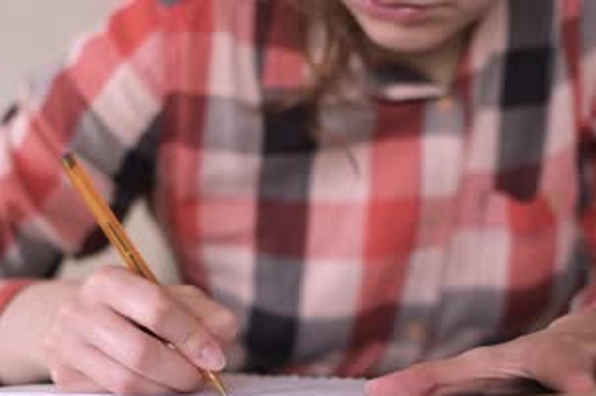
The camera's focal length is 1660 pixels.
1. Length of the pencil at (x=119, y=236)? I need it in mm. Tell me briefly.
The overall length of the pencil at (x=119, y=236) works out to 141 millimeters.
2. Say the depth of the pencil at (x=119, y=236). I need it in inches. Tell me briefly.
The distance from the camera to the pencil at (x=119, y=236) is 31.9 inches.
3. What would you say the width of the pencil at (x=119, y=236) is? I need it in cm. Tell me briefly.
The pencil at (x=119, y=236) has a width of 0.8 centimeters.
